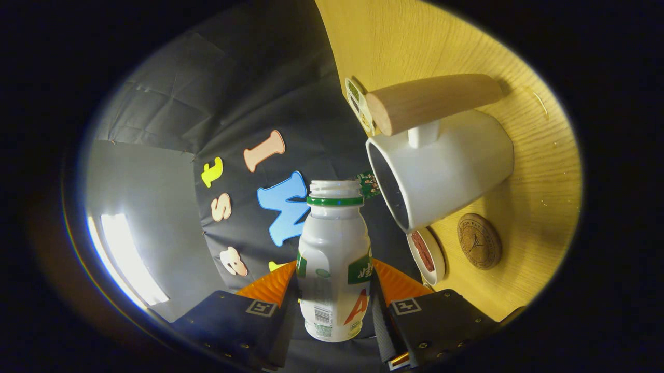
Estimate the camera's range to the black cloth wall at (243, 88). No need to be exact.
28 inches from the camera.
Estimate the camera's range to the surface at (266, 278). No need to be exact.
4 inches from the camera.
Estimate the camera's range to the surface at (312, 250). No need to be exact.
4 inches from the camera.
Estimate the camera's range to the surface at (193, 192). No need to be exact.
41 inches from the camera.
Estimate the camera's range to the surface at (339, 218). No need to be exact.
4 inches from the camera.
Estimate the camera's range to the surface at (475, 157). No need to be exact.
3 inches from the camera.
